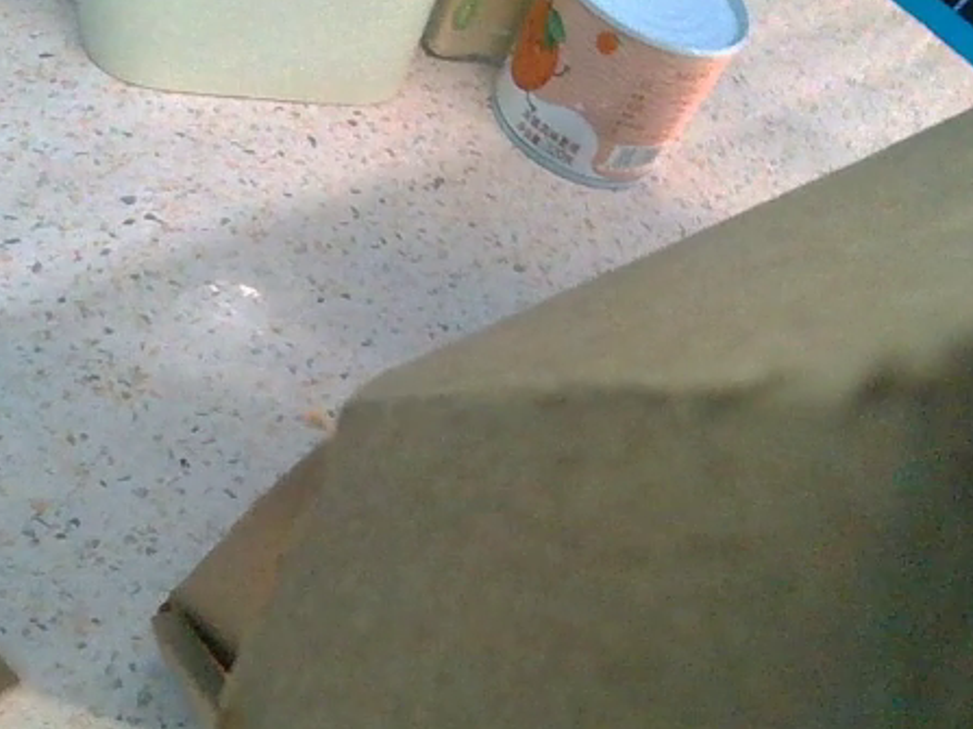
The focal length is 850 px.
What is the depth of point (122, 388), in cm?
22.5
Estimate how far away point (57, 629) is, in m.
0.188
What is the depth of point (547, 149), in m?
0.320
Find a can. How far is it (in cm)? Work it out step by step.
Location: (632, 31)
Edge pixels: (526, 12), (702, 100)
Span in pixels = √((702 - 526)² + (100 - 12)²) = 197 px
Physical span ≈ 7.0 cm
Distance = focal length × physical span / span in pixels = 850 × 7.0 / 197 = 30.2 cm
